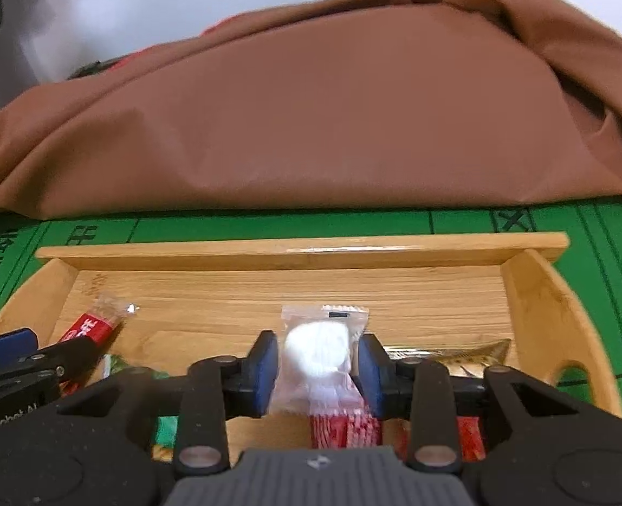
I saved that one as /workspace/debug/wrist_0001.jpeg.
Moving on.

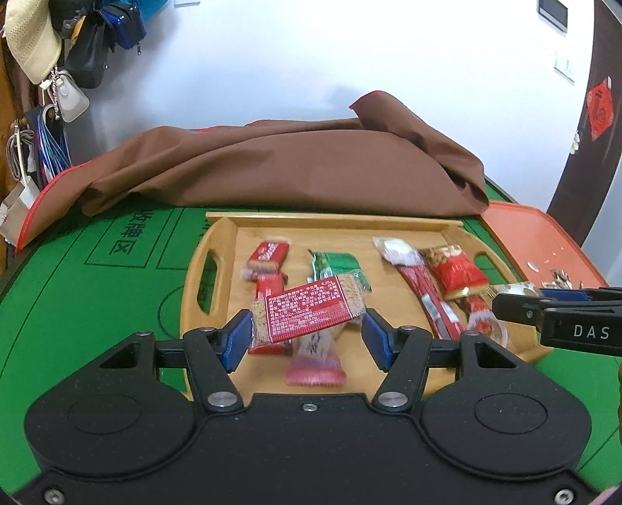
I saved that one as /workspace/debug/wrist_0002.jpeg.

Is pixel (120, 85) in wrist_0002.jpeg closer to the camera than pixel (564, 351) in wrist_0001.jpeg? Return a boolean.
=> false
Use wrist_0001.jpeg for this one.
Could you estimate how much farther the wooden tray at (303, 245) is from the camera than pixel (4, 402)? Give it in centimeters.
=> 13.5 centimeters
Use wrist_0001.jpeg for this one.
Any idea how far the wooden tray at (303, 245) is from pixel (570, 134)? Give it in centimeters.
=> 21.6 centimeters
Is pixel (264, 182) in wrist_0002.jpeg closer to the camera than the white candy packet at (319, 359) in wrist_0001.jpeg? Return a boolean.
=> false
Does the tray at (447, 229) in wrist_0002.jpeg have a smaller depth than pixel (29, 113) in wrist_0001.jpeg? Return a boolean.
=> false
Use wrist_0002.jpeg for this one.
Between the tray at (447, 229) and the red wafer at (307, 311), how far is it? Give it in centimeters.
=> 33.5 centimeters
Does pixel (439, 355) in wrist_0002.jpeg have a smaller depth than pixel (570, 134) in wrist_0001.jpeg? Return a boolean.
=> true
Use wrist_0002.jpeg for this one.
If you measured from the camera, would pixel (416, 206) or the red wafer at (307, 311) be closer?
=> the red wafer at (307, 311)
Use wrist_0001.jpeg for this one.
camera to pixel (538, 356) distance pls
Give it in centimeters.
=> 17.5 centimeters
